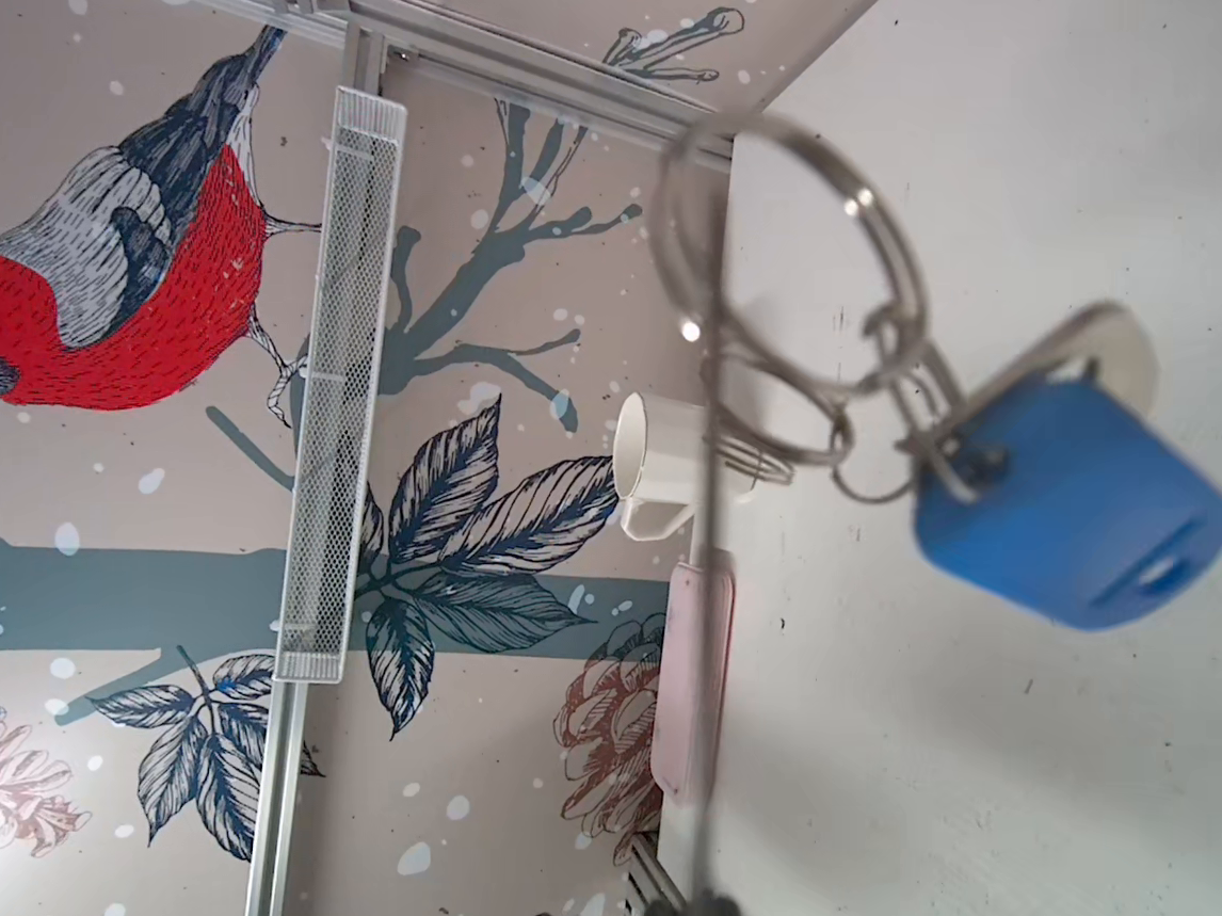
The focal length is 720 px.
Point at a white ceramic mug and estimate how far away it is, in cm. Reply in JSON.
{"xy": [656, 450], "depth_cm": 56.8}
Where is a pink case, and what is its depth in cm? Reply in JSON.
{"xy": [677, 704], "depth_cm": 66.1}
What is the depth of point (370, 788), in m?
0.712
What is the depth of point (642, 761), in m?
0.815
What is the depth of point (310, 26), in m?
0.642
